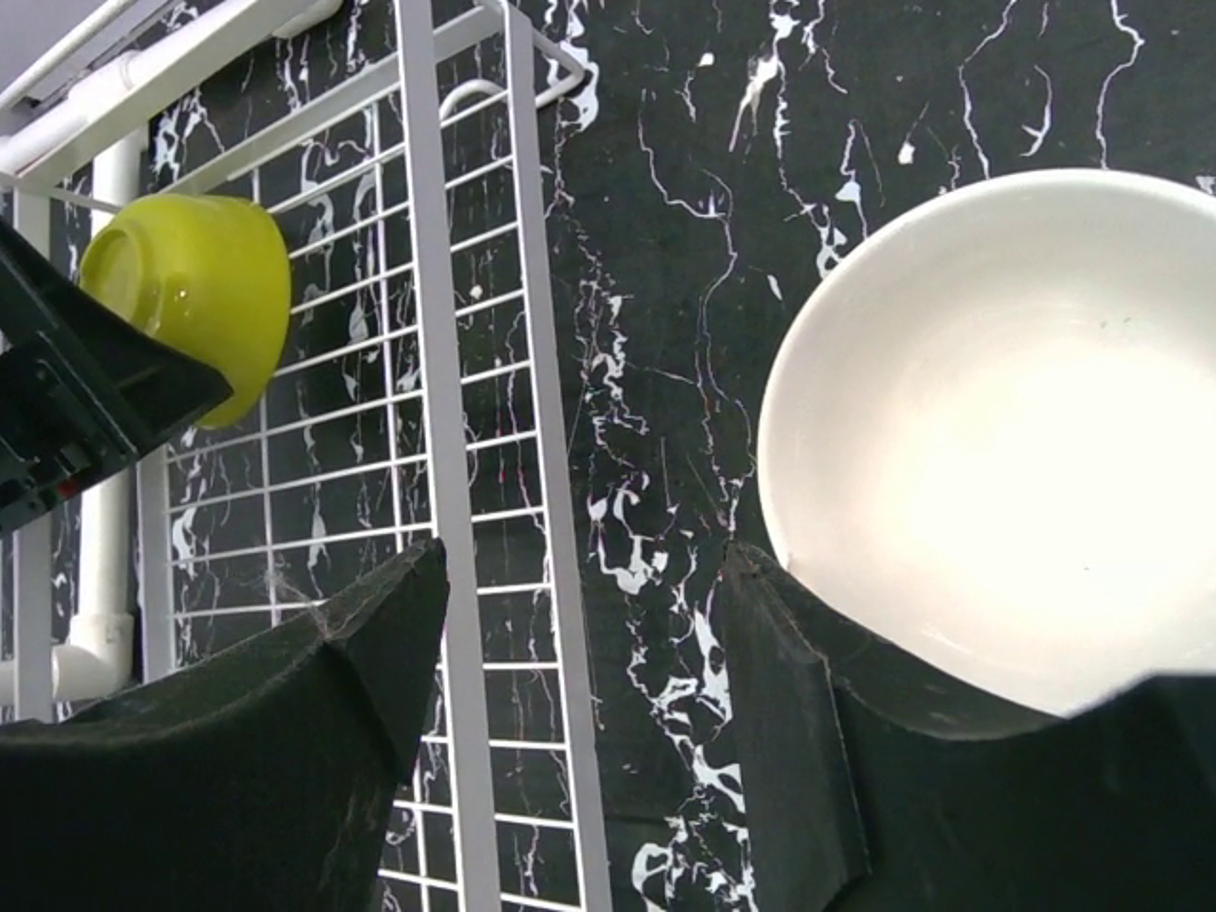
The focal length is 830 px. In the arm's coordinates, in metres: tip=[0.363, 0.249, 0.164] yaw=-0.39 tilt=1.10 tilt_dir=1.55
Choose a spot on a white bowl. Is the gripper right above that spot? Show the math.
White bowl: pixel (1080, 437)
Spot straight below the gripper: (853, 556)
Offset right in the picture ≈ 0.074 m
Offset up in the picture ≈ 0.025 m
Picture right, in the arm's axes = (cos(yaw), sin(yaw)) = (cos(-0.39), sin(-0.39)) = (0.925, -0.380)
Picture up, in the arm's axes = (-sin(yaw), cos(yaw)) = (0.380, 0.925)
Move = offset right × picture right + offset up × picture up = 0.074 × (0.925, -0.380) + 0.025 × (0.380, 0.925) = (0.078, -0.005) m
New position = tip + move = (0.363, 0.249) + (0.078, -0.005) = (0.441, 0.244) m
Length of the move = √(0.078² + (-0.005)²) = 0.078 m
Lined up (within 0.02 m)? 0.078 ≥ 0.02, so no
